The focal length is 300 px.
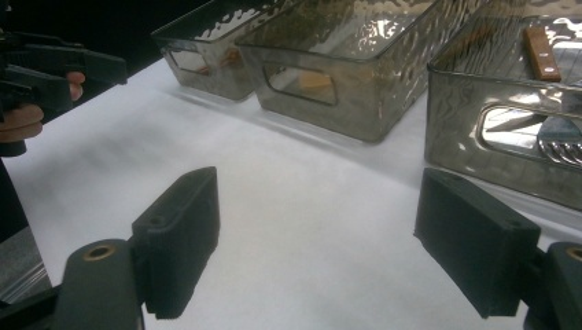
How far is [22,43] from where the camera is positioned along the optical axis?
27.0 centimetres

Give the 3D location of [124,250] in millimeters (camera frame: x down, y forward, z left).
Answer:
(18, 62, 35)

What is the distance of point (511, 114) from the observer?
0.747 feet

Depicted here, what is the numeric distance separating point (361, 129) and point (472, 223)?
176 millimetres

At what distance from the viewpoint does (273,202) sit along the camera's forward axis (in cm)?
23.3

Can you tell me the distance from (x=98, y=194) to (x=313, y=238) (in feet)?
0.755

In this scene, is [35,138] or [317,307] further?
[35,138]

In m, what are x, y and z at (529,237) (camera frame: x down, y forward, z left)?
(0.015, 0.064, -0.051)

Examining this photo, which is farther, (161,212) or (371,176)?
(371,176)

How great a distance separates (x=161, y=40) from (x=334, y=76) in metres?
0.272

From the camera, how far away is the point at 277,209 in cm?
22.7

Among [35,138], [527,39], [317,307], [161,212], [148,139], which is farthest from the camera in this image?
[35,138]

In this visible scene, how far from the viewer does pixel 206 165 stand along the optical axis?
11.33 inches

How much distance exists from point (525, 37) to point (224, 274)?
1.133ft

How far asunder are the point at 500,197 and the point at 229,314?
0.182 m

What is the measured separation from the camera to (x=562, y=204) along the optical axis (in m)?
0.170

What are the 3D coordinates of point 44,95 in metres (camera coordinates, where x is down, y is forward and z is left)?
(-0.051, 0.217, 0.180)

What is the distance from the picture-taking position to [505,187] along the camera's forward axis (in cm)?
18.8

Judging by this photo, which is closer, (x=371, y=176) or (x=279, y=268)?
(x=279, y=268)

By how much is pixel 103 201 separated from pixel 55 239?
0.048m

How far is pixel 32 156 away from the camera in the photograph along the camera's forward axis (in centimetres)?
39.1

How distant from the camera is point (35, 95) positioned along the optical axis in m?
0.217

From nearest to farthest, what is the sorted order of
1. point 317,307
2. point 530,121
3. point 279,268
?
point 317,307, point 279,268, point 530,121
